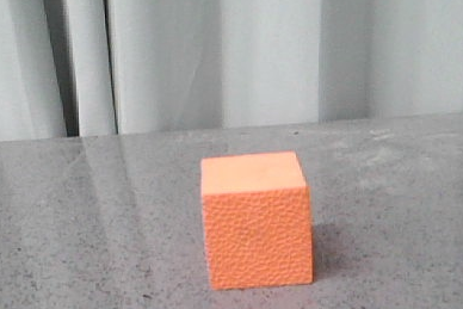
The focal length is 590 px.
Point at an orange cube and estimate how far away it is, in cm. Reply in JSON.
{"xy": [254, 196], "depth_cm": 31.4}
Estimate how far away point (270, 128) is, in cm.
64.9
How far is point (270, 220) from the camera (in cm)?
31.9
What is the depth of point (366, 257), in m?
0.36
